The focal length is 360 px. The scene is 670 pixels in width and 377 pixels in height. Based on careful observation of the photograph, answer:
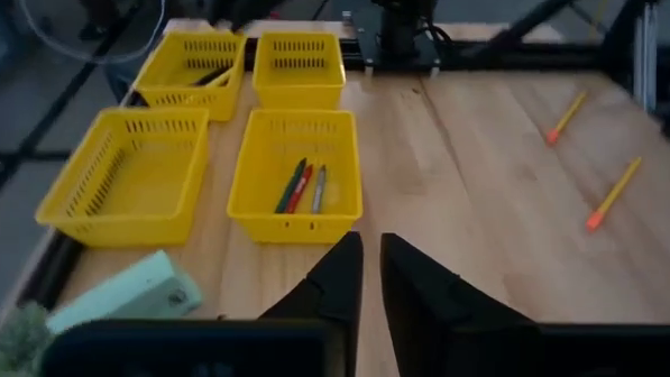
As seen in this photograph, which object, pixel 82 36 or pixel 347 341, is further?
pixel 82 36

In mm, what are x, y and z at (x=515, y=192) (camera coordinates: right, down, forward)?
(206, 4, 407)

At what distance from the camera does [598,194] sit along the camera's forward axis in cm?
40.9

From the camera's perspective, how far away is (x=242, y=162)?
35.2 centimetres

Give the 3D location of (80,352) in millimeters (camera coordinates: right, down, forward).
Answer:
(-25, 16, 35)

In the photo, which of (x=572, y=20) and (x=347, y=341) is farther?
(x=572, y=20)

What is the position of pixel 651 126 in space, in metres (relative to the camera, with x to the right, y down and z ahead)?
(0.458, -0.090, 0.508)

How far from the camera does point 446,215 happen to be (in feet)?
1.246

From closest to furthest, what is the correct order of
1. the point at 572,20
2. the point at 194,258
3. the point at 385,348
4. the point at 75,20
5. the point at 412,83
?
the point at 385,348
the point at 194,258
the point at 412,83
the point at 75,20
the point at 572,20

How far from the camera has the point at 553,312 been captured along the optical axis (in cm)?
31.0

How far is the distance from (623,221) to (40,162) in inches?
78.25

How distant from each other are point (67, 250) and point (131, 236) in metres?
0.055

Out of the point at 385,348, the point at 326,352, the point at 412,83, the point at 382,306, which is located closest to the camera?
the point at 326,352

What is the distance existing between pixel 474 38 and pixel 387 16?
0.229 m

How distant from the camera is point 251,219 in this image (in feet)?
1.005

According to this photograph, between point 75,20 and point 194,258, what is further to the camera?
point 75,20

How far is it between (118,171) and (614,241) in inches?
20.90

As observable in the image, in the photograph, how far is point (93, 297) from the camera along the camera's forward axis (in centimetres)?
25.7

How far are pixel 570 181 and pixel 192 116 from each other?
442mm

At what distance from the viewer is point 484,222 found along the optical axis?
0.376 m

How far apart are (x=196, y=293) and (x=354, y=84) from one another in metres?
0.375

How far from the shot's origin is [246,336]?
0.035 metres

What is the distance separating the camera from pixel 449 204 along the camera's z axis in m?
0.391
